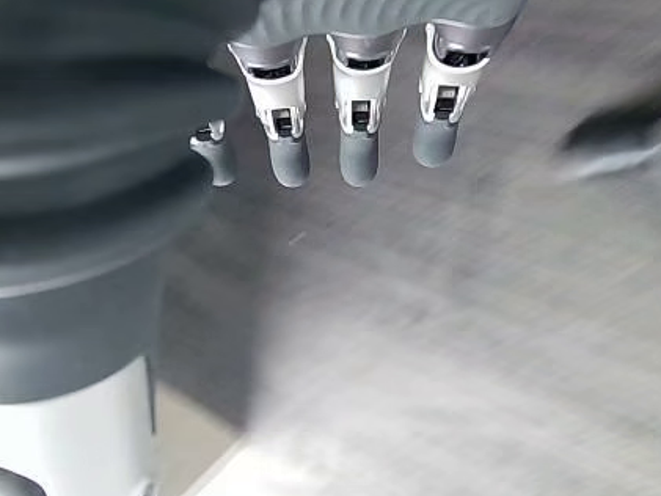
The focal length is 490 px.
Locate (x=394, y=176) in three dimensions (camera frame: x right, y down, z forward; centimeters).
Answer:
(10.1, -11.2, 77.5)

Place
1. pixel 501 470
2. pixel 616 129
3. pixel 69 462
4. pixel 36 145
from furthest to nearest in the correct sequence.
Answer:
pixel 501 470 > pixel 616 129 > pixel 69 462 > pixel 36 145

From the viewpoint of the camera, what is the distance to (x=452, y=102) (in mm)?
173

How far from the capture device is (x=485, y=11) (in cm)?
9.6

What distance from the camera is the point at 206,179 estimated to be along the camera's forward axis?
0.226 ft

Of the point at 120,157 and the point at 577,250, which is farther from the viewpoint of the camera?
the point at 577,250

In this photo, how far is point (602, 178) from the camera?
24.16 inches

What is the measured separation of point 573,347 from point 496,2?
2.365 ft

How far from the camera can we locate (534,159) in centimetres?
64.8

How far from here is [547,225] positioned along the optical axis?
671mm

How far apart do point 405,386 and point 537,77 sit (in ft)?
1.938

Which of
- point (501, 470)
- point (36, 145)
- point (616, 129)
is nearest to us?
point (36, 145)

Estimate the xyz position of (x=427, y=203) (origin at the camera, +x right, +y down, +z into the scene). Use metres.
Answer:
(0.149, -0.069, 0.760)

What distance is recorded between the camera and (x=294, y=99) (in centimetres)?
15.1

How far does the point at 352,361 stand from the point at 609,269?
0.528 meters

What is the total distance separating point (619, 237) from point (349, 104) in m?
0.575

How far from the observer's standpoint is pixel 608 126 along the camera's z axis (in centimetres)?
58.6

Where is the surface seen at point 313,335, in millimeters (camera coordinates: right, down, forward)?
(-37, 186, 1065)

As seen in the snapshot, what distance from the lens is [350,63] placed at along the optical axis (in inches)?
5.99

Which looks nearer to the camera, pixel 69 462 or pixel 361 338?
pixel 69 462

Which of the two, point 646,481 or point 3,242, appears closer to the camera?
point 3,242

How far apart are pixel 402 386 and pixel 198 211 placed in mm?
934

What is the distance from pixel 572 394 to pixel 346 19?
2.583ft
